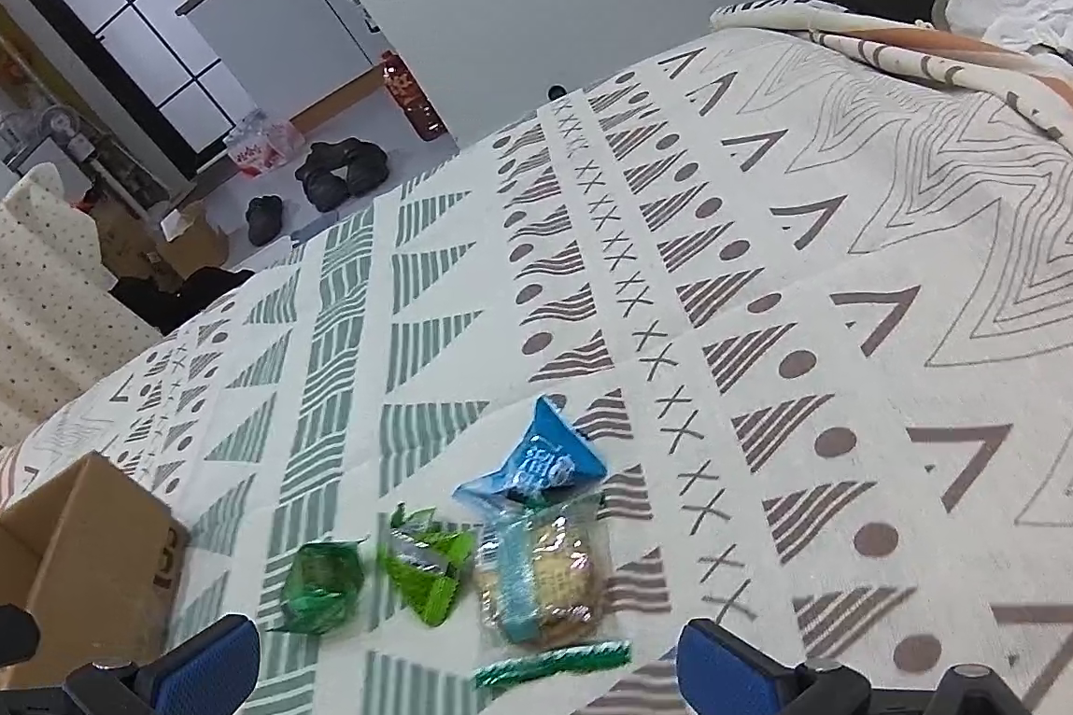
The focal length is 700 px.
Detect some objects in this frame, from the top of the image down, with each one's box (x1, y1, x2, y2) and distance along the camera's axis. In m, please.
white plastic bag: [224, 109, 304, 177]; 2.391 m
black shoe: [296, 142, 348, 182]; 1.999 m
black shoe: [346, 143, 390, 197]; 1.821 m
black shoe: [302, 169, 349, 213]; 1.866 m
black shoe: [247, 195, 284, 247]; 2.025 m
brown cardboard box: [158, 203, 230, 279]; 2.046 m
blue snack packet: [454, 397, 607, 512]; 0.299 m
clear cookie packet: [474, 495, 605, 651]; 0.265 m
bright green candy wrapper: [378, 505, 476, 627]; 0.303 m
bright green candy wrapper: [276, 542, 363, 636]; 0.321 m

